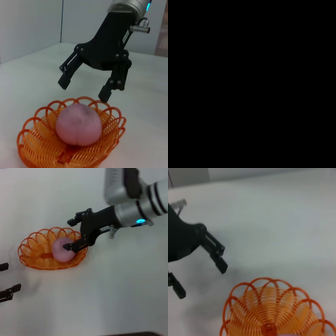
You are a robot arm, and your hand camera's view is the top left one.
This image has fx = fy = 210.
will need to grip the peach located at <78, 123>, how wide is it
~6.0 cm
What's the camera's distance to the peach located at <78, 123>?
~26.9 cm
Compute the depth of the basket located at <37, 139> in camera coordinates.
~27.9 cm
